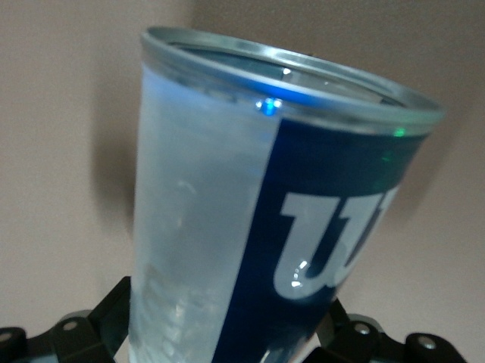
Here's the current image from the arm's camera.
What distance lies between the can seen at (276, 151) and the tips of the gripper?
Around 0.108m.
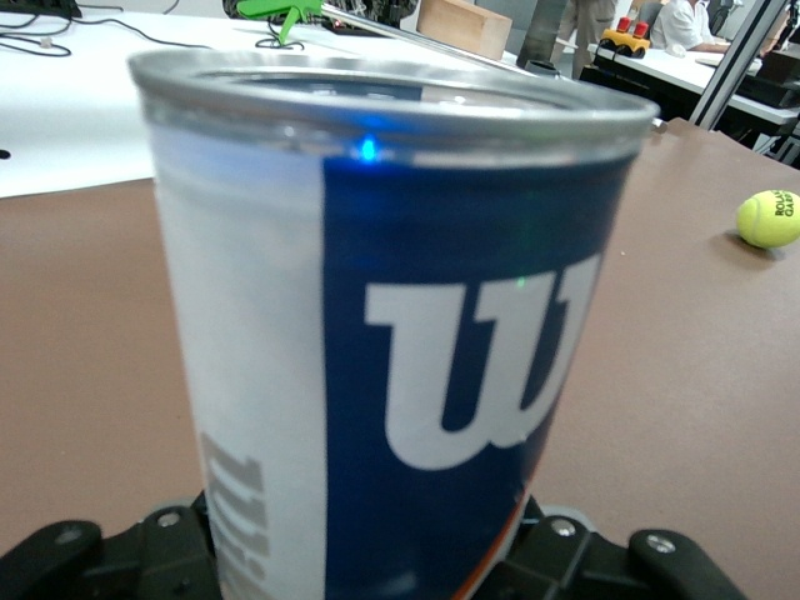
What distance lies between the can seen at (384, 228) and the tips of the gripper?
Around 0.129m.
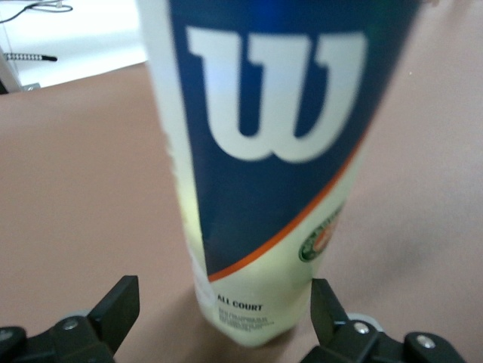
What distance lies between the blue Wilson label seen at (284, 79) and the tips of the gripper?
Around 0.130m.
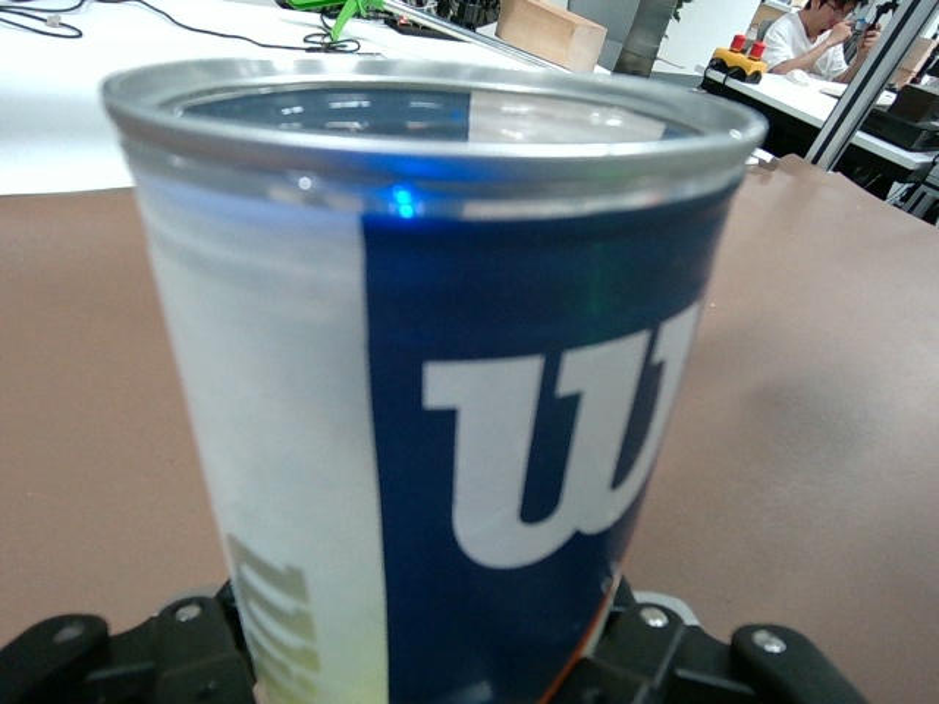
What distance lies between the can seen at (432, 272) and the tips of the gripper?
Around 0.125m.
